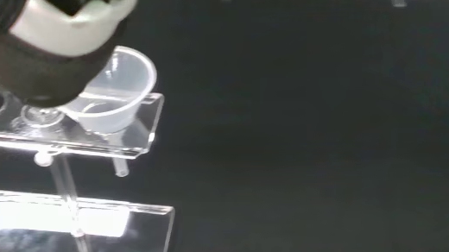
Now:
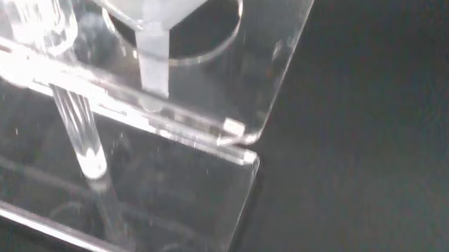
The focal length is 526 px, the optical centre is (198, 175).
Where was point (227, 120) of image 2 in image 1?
[133, 144]
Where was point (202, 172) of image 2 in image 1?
[142, 221]
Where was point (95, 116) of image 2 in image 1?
[73, 205]
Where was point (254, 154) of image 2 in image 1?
[170, 207]
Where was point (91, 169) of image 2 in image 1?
[76, 230]
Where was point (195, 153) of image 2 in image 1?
[136, 212]
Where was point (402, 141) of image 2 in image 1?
[253, 184]
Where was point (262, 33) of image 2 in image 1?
[142, 115]
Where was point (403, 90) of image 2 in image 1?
[249, 159]
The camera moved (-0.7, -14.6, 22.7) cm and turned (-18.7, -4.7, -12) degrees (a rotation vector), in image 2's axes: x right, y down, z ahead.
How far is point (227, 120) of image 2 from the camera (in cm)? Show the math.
In image 1: (133, 144)
Lens distortion: small
Corrected for the turn = (133, 144) rotated by (18.7, 4.7, 12) degrees = (200, -46)
Shift in y = -46 - 120 = -166 px
Pixels from centre = -46 - 175 = -221 px
Depth = (focal length * move down - pixels from centre * move ahead) / shift = (526 * (-14.6) - (-221) * 22.7) / (-166) = (-7679.6 - (-5016.7)) / (-166) = -2662.9 / (-166) = 16.0 cm
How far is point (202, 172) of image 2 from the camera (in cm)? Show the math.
In image 1: (142, 221)
Lens distortion: small
Corrected for the turn = (142, 221) rotated by (18.7, 4.7, 12) degrees = (194, 40)
Shift in y = 40 - 172 = -132 px
Pixels from centre = 40 - 175 = -135 px
Depth = (focal length * move down - pixels from centre * move ahead) / shift = (526 * (-14.6) - (-135) * 22.7) / (-132) = (-7679.6 - (-3064.5)) / (-132) = -4615.1 / (-132) = 35.0 cm
